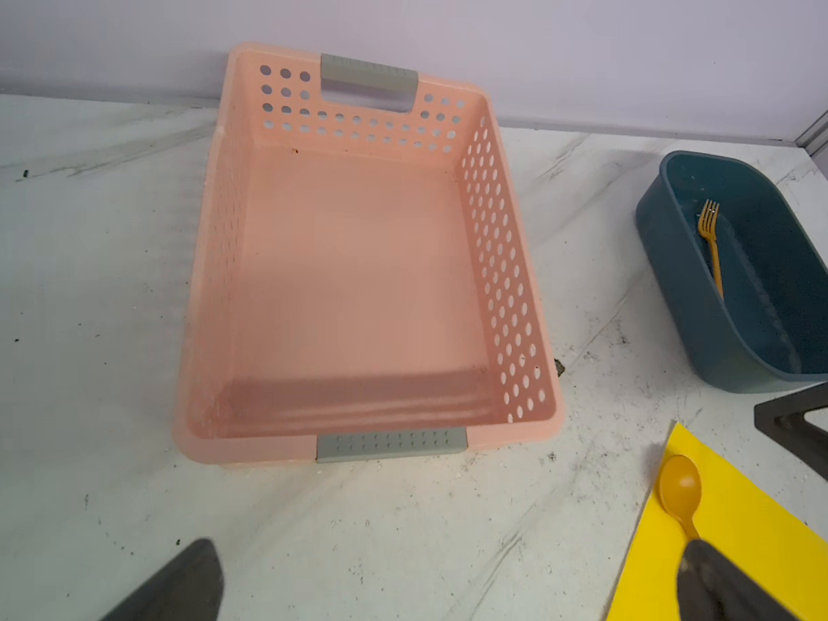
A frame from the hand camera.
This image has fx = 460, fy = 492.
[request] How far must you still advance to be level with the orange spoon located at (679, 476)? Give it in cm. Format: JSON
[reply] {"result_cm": 20.0}
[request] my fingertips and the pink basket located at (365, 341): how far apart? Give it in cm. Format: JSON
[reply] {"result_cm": 26.4}
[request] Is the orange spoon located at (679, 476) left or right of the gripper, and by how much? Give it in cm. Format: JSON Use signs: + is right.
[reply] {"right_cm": 17.9}
